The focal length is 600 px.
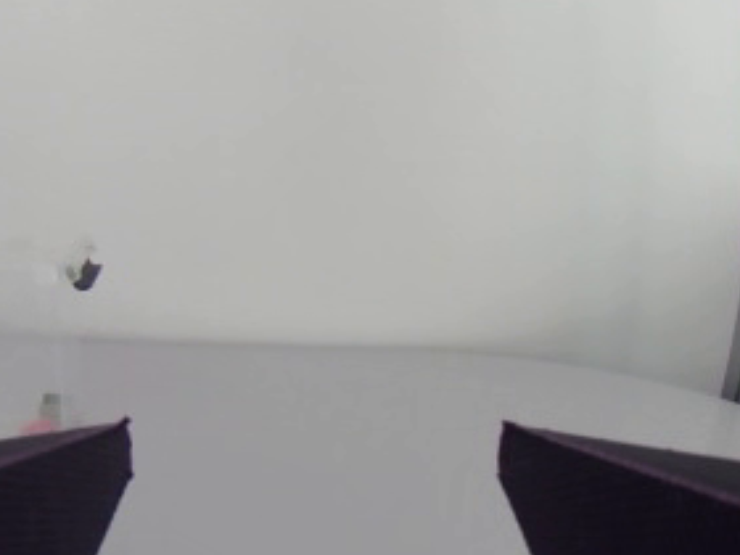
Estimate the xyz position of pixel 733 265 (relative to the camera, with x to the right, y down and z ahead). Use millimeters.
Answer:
(599, -21, 860)

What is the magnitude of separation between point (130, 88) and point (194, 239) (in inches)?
8.66

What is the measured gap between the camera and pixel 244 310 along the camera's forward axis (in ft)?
2.610

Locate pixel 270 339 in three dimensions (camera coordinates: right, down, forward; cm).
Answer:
(-13.4, 8.4, 80.7)

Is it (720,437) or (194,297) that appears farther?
(194,297)

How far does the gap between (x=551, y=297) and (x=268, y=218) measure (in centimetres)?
41.1

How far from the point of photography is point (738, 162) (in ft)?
2.709

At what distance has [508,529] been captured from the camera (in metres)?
0.401

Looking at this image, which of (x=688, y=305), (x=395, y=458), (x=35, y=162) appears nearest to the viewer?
(x=395, y=458)

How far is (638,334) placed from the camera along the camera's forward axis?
0.863 metres

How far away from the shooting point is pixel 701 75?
0.790 meters

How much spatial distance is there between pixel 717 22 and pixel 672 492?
980mm

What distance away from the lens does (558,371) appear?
2.424 feet

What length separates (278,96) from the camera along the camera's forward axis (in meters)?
0.742

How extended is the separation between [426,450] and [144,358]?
0.394 metres

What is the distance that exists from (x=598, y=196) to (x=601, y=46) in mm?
217

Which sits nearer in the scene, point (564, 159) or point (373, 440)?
point (373, 440)

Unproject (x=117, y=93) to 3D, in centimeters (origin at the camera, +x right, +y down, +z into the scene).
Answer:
(-32.8, -24.4, 71.6)

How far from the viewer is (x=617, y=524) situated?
2.67 inches

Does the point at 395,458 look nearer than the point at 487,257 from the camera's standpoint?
Yes

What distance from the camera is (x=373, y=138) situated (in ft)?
2.513

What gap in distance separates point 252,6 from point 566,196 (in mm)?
496

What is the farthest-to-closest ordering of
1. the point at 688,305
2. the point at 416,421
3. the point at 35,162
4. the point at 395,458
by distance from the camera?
the point at 688,305, the point at 35,162, the point at 416,421, the point at 395,458
